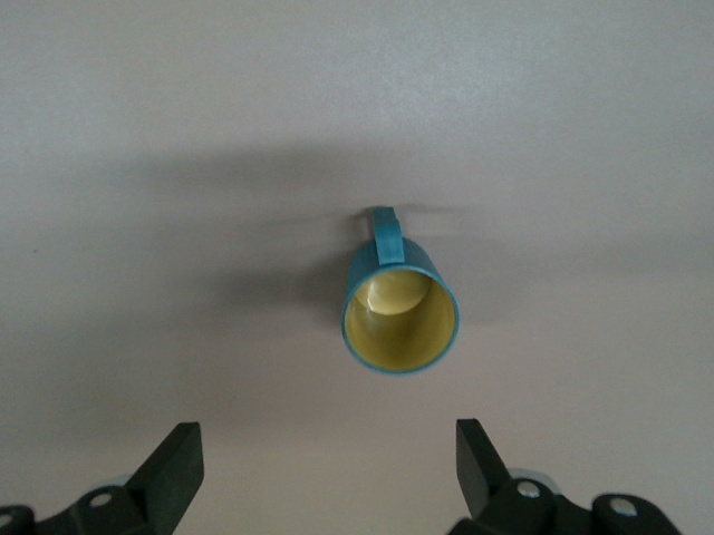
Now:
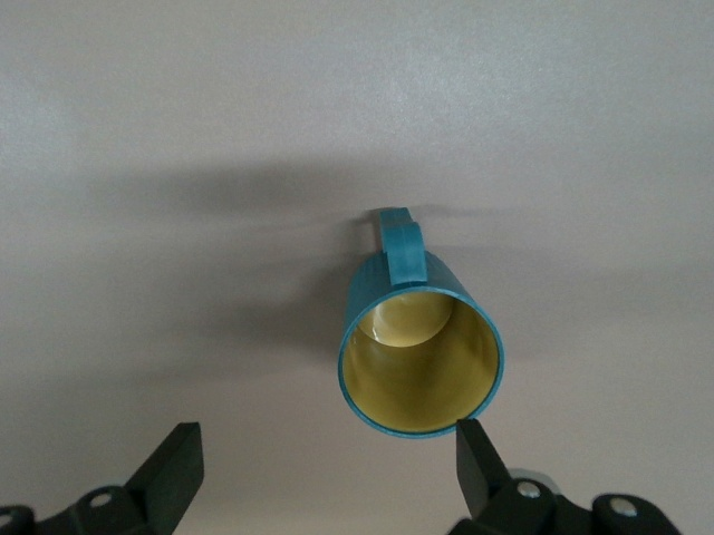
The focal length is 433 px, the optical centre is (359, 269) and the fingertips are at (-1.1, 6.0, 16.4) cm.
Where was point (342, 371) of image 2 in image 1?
[345, 325]
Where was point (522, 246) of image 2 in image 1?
[483, 236]
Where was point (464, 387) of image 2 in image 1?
[433, 340]
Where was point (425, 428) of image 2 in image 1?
[405, 367]
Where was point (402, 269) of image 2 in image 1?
[386, 253]
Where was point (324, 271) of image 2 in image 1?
[329, 254]
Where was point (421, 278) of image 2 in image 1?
[400, 260]
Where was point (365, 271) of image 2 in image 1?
[361, 254]
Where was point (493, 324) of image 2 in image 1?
[452, 294]
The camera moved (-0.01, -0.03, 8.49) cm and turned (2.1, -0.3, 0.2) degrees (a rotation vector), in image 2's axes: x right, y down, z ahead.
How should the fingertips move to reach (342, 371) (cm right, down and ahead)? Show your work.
In image 1: (345, 325)
Lens distortion: small
With the camera's turn undone = (345, 325) rotated by (-2.1, 0.3, -0.2) degrees = (347, 341)
Shift in y = 341 - 371 = -30 px
Pixels from centre = 341 - 269 = 72 px
Depth = (focal length × move down - pixels from centre × move ahead) / shift = (433 × (-0.03) - 72 × 8.49) / (-30) = (-12.99 - 611.28) / (-30) = -624.27 / (-30) = 20.8 cm
Right of the camera = (x - centre x) × depth / focal length = (342 - 359) × 20.8 / 433 = -0.8 cm
Down from the camera = (y - centre y) × depth / focal length = (371 - 269) × 20.8 / 433 = 4.9 cm
From the fingertips = (right, down, depth) - fingertips = (-0.8, 4.9, 20.8) - (-1.1, 6.0, 16.4) = (0.3, -1.1, 4.4) cm
Between the fingers? no
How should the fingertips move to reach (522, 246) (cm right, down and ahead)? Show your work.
In image 1: (483, 236)
Lens distortion: small
With the camera's turn undone = (483, 236) rotated by (-2.1, 0.3, -0.2) degrees = (485, 251)
Shift in x = 485 - 522 = -37 px
Pixels from centre = 485 - 359 = 126 px
Depth = (focal length × move right - pixels from centre × move ahead) / shift = (433 × (-0.01) - 126 × 8.49) / (-37) = (-4.33 - 1069.74) / (-37) = -1074.07 / (-37) = 29.0 cm
Right of the camera = (x - centre x) × depth / focal length = (522 - 359) × 29.0 / 433 = 10.9 cm
Down from the camera = (y - centre y) × depth / focal length = (246 - 269) × 29.0 / 433 = -1.5 cm
From the fingertips = (right, down, depth) - fingertips = (10.9, -1.5, 29.0) - (-1.1, 6.0, 16.4) = (12.0, -7.5, 12.6) cm
Between the fingers? no
